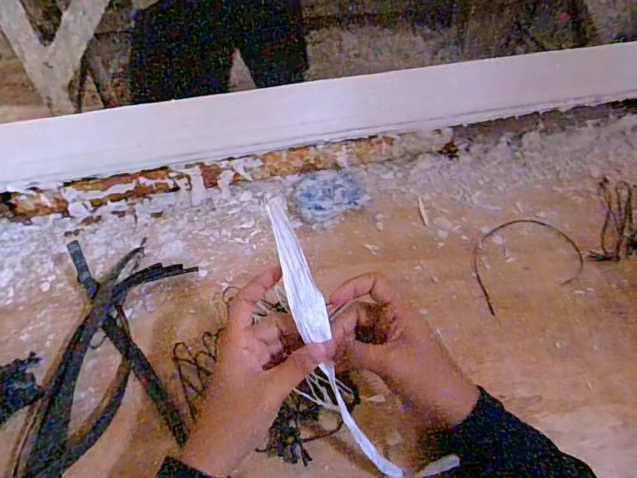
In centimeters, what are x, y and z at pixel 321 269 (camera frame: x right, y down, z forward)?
(0.3, 3.5, 51.9)

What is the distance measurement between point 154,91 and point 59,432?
0.931 metres

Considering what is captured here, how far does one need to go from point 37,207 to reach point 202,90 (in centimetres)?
70.8

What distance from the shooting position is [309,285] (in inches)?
13.86

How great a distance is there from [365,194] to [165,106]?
0.912 ft

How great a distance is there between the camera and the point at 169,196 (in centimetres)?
57.4

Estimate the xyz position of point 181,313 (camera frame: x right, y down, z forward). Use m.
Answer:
(-0.143, 0.078, 0.477)

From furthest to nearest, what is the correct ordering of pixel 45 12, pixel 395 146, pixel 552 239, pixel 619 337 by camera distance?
1. pixel 45 12
2. pixel 395 146
3. pixel 552 239
4. pixel 619 337

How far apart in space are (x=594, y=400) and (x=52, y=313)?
54.2 centimetres

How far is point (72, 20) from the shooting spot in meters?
1.210

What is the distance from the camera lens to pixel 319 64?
1.182 m

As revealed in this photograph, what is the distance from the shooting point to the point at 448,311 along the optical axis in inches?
18.80

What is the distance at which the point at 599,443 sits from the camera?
0.397 meters

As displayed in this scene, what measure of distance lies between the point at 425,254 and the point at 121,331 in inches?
13.28

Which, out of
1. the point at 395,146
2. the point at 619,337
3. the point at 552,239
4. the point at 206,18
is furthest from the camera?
the point at 206,18

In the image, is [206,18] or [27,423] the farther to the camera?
[206,18]

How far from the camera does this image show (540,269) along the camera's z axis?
0.516 m

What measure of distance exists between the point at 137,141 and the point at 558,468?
551mm

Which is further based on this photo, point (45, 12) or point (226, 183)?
point (45, 12)

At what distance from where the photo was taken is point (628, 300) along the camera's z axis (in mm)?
485

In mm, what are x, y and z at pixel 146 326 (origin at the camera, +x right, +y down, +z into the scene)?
(-175, 90, 465)

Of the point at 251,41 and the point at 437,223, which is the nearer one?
the point at 437,223

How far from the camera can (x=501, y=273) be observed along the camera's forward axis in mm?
511
